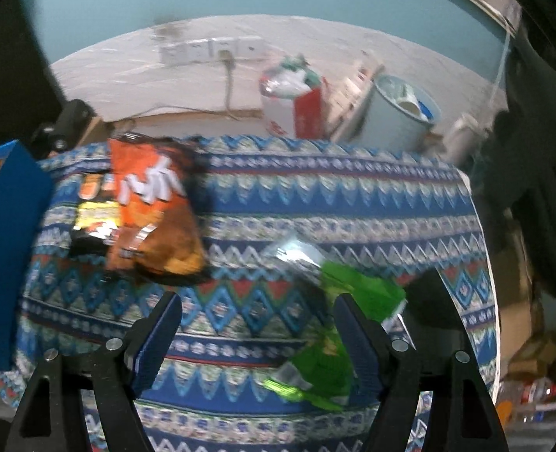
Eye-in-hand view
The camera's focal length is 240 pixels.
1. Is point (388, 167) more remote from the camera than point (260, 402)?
yes
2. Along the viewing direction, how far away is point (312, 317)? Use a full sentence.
From the viewpoint of this photo, point (312, 317) is 22.4 cm away.
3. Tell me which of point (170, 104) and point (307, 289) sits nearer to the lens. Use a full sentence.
Measured from the camera, the closer of point (170, 104) and point (307, 289) is point (307, 289).
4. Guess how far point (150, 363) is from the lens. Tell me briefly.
Point (150, 363) sits 6.4 cm from the camera.
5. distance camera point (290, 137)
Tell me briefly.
The image puts point (290, 137) at a depth of 68.2 cm.
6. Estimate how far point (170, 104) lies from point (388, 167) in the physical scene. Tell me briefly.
The straight-line distance between point (388, 167) and point (170, 104) is 83.9 cm.
